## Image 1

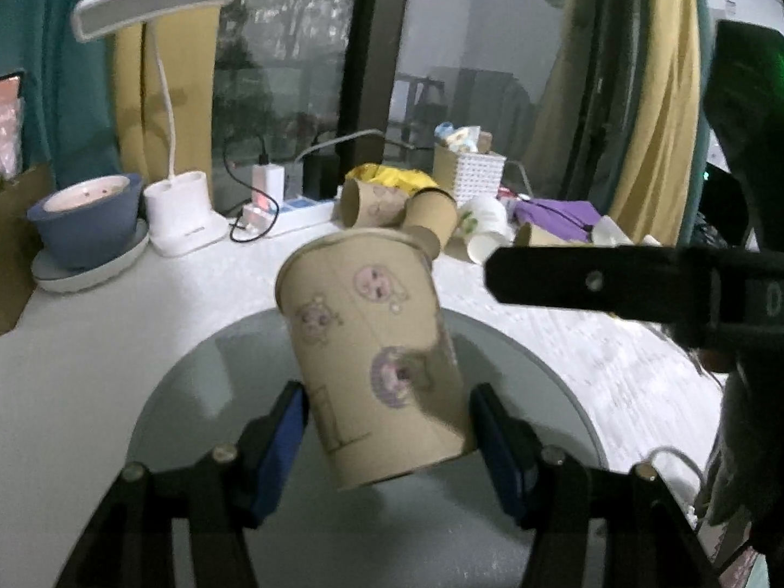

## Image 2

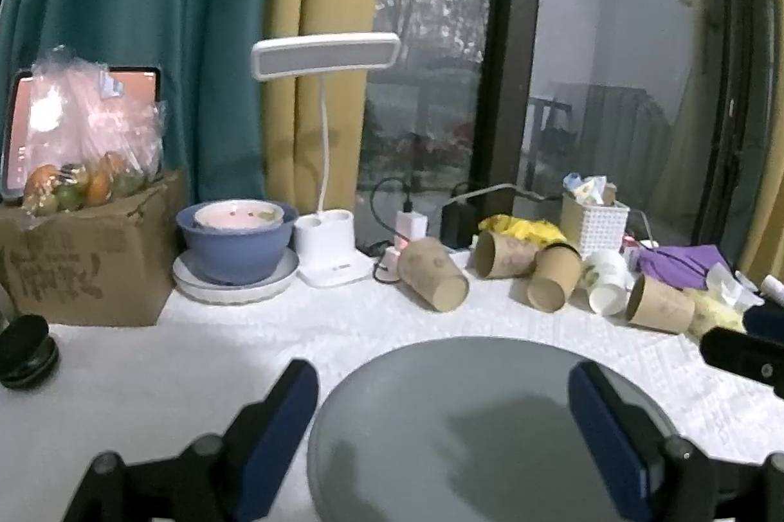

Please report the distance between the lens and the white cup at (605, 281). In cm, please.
roughly 49.7 centimeters
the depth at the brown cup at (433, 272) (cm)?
roughly 47.7 centimeters
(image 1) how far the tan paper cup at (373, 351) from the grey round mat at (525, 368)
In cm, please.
roughly 19.8 centimeters
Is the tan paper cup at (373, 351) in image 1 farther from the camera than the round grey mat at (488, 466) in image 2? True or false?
false
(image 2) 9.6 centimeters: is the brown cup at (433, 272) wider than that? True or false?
false
